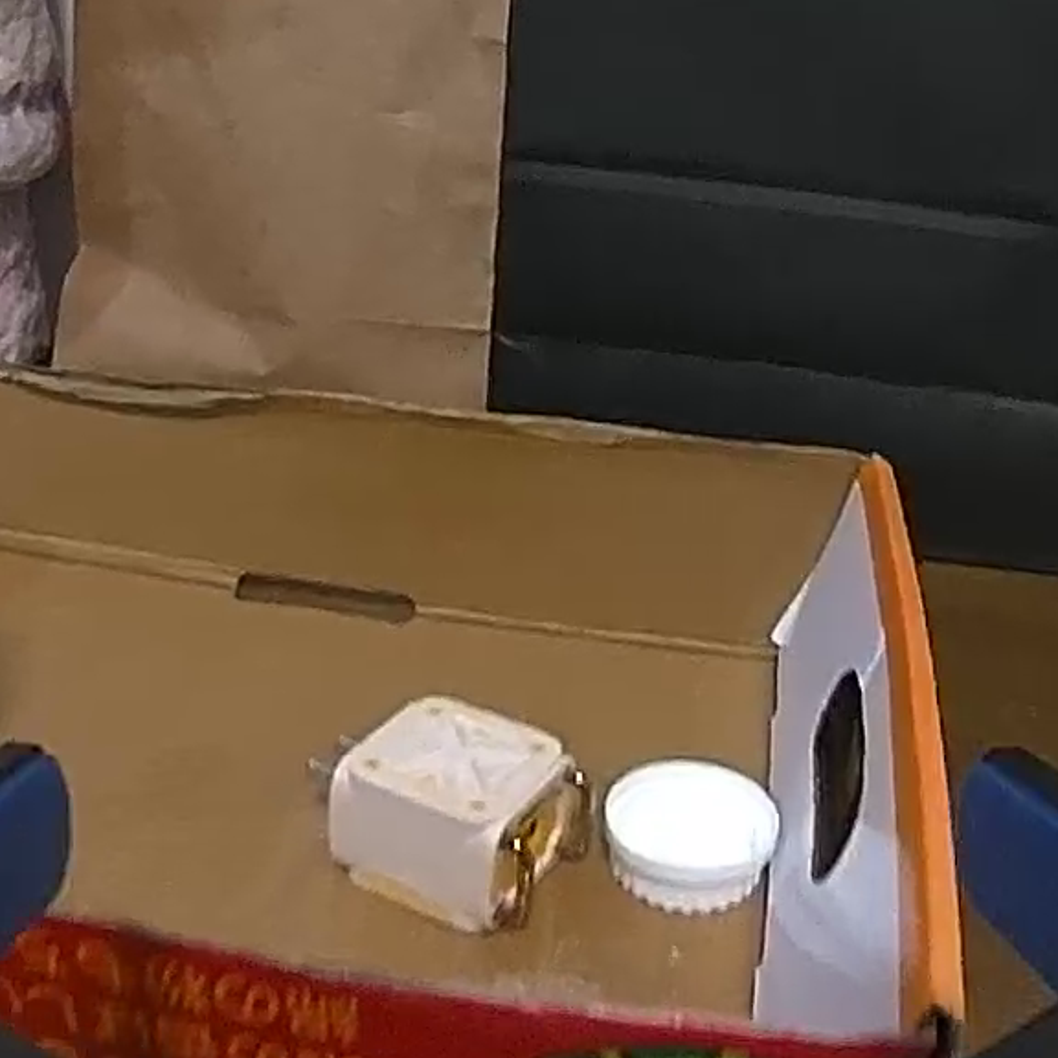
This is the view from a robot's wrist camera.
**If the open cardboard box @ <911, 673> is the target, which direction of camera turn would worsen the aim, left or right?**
Left.

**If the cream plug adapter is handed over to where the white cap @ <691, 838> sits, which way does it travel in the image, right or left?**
Right.

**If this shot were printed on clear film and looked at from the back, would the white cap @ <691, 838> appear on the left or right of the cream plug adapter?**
Left.

